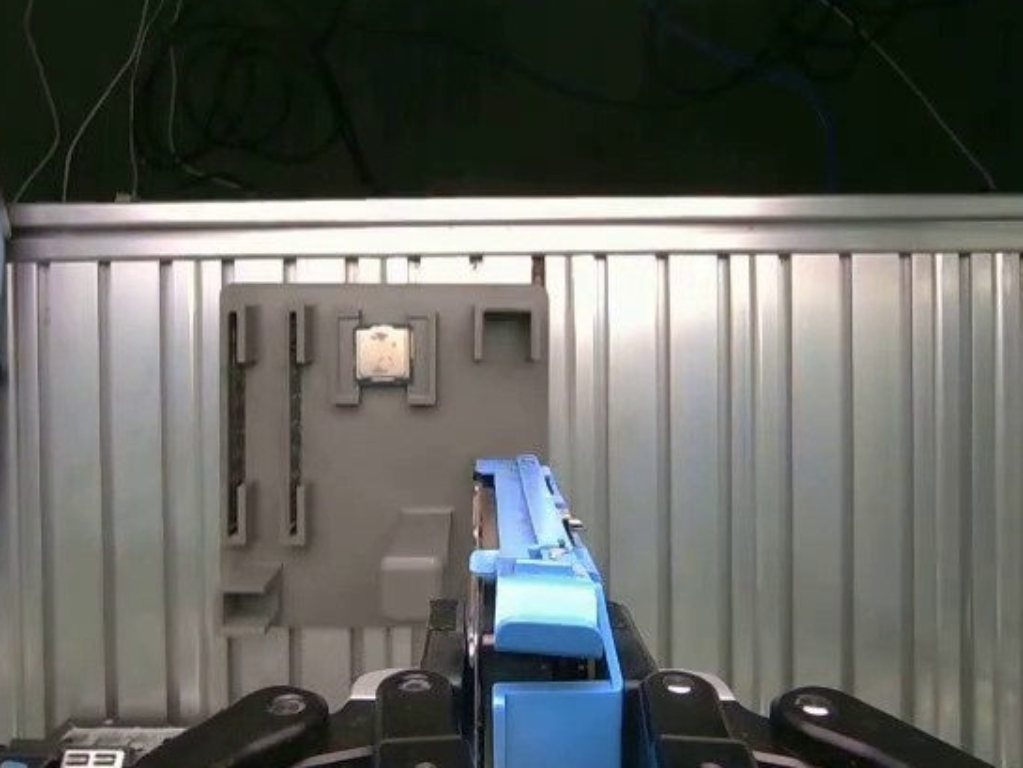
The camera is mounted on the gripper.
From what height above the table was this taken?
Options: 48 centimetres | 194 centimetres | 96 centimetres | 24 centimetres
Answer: 48 centimetres
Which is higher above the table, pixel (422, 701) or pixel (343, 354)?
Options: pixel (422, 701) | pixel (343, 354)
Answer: pixel (422, 701)
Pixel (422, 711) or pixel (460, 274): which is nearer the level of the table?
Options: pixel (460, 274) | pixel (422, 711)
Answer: pixel (460, 274)
